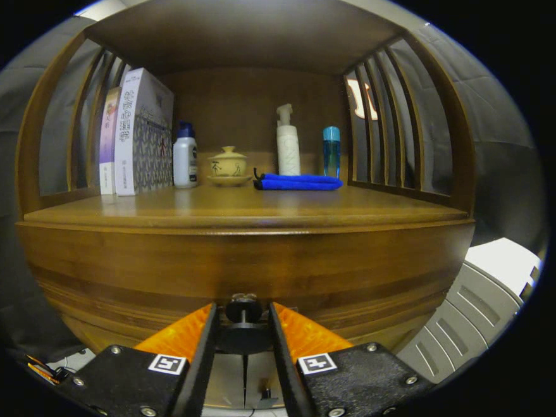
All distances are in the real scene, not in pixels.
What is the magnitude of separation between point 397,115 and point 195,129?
43.5 cm

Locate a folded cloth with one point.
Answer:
[298, 182]

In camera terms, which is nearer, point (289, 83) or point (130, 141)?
point (130, 141)

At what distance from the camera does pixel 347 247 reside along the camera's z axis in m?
0.142

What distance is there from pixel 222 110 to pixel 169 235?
426mm

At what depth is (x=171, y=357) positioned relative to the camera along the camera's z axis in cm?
5.6

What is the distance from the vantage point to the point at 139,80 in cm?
20.3

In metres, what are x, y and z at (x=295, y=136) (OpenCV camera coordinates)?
(0.039, -0.164, 0.395)

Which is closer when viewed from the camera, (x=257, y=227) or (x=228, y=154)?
(x=257, y=227)

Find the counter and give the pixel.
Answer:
(243,205)

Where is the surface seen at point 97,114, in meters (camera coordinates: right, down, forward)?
(-0.296, -0.198, 0.217)

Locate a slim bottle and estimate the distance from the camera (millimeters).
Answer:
(331,151), 399 millimeters

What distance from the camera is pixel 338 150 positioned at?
39.9 centimetres

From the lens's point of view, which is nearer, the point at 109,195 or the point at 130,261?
the point at 130,261

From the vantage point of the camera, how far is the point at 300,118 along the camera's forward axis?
46.6 centimetres

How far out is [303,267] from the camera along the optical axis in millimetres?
140

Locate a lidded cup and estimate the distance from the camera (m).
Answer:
(228,164), 0.344 m

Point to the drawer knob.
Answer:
[244, 312]

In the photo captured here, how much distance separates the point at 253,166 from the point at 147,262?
386 millimetres

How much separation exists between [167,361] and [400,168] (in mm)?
406

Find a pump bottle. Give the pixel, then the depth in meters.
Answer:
(288, 142), 0.392 meters

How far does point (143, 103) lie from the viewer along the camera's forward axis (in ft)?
0.777

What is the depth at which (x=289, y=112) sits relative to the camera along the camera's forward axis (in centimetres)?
39.5
